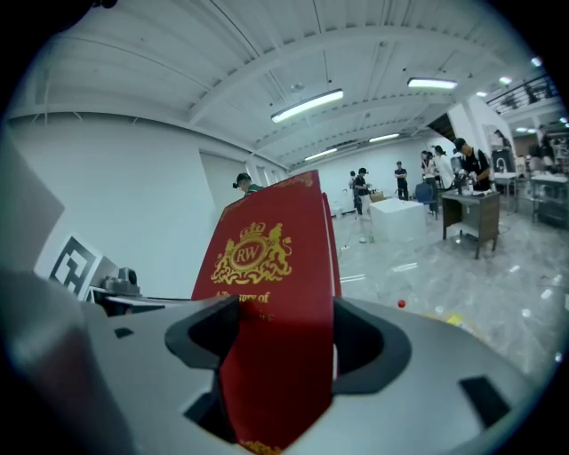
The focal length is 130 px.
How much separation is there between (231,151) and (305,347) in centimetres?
320.5

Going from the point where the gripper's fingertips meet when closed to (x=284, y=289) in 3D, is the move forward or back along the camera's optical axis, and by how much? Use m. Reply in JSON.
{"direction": "back", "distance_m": 0.019}

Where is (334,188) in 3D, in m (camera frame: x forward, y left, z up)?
(5.159, -2.047, 1.741)

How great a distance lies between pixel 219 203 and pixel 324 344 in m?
2.439

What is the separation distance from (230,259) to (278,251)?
4.8cm

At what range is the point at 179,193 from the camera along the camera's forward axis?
53.20 inches

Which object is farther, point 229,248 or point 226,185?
point 226,185

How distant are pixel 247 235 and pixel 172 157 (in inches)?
79.98

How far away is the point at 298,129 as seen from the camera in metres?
2.594

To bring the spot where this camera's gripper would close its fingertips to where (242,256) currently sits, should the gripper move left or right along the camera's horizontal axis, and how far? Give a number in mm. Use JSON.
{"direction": "left", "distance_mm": 30}

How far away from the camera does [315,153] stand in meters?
4.199

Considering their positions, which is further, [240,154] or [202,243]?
[240,154]

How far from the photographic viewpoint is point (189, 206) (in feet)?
4.827

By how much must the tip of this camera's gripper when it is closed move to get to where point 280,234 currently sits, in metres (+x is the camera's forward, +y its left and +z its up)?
(0.003, -0.004, 0.051)

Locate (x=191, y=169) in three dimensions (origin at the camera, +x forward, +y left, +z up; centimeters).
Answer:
(154.4, 129.0, 86.2)

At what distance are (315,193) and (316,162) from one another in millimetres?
5616

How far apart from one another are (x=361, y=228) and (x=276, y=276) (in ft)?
12.297

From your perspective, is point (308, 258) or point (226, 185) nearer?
point (308, 258)

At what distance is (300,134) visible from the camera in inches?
122.94

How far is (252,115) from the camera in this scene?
74.56 inches

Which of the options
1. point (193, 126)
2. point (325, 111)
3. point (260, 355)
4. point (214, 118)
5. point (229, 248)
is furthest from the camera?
point (325, 111)

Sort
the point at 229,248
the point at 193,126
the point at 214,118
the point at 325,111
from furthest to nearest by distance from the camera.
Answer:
the point at 325,111, the point at 214,118, the point at 193,126, the point at 229,248

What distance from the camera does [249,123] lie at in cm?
209.6

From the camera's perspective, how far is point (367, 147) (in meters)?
4.018

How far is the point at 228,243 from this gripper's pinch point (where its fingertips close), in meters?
0.067

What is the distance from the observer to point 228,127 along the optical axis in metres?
1.998

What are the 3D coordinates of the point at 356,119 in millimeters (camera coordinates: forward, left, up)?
(2740, -1922, 3018)
